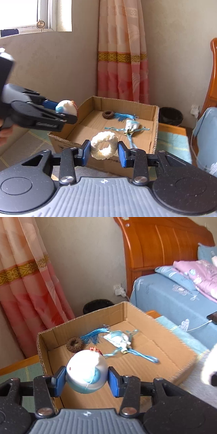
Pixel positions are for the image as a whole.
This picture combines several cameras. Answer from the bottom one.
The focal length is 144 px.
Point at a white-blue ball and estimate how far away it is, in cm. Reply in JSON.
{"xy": [86, 373], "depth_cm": 11.9}
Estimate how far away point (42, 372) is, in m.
0.324
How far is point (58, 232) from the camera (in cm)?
81.8
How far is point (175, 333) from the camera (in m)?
0.348
